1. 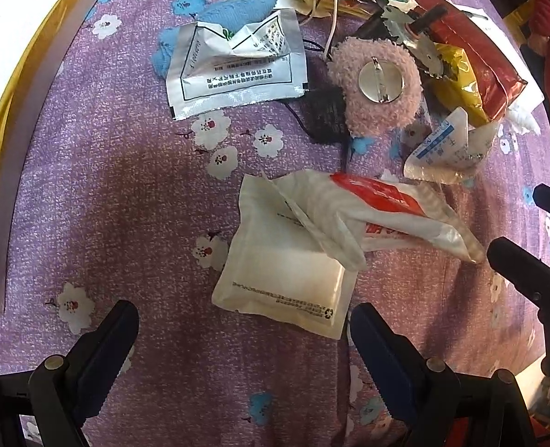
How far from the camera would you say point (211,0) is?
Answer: about 157 millimeters
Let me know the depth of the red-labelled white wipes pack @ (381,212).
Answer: about 111 millimeters
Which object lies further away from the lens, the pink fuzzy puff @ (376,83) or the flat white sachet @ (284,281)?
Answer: the flat white sachet
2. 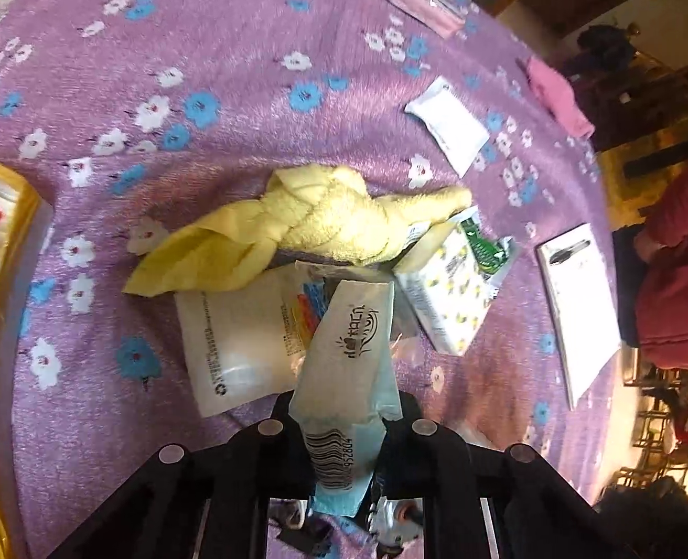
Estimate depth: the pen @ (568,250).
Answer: about 309 millimeters
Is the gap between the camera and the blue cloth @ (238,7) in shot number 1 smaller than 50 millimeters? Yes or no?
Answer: no
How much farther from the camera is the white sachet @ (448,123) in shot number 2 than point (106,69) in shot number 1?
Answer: 111 millimeters
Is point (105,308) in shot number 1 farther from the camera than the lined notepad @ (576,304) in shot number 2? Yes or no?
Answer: no
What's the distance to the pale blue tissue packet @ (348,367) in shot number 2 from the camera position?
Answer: about 69 millimeters
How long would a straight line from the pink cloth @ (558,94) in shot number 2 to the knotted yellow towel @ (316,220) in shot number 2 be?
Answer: about 479 millimeters
